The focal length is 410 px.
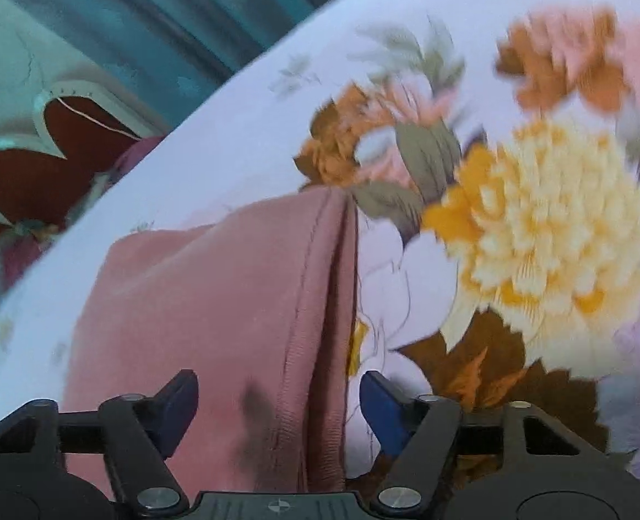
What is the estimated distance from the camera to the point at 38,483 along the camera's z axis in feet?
0.16

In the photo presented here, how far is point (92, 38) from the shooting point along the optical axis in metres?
1.07

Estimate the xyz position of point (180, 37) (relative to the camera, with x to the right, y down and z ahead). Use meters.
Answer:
(-0.422, -0.717, 1.124)

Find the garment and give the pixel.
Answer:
(213, 313)

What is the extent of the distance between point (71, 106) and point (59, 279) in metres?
1.16

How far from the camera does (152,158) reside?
0.47 m

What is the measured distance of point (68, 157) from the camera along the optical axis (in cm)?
146.4

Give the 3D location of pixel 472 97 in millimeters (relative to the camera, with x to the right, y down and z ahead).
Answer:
(81, -85, 194)

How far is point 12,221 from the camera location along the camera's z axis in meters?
1.69

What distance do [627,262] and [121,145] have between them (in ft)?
5.48

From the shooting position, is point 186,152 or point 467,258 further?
point 186,152

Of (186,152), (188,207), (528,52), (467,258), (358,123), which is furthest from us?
(186,152)

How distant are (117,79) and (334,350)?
141.9cm

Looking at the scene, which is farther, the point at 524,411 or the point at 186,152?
the point at 186,152

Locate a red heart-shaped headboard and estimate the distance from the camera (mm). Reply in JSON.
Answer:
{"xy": [48, 174], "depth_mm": 1508}

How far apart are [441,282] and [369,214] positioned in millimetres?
57

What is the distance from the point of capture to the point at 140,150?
4.651 feet

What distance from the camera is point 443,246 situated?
16.3 cm

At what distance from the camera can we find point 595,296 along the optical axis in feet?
0.38

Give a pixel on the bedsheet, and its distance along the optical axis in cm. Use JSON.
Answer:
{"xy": [526, 207], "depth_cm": 14.7}
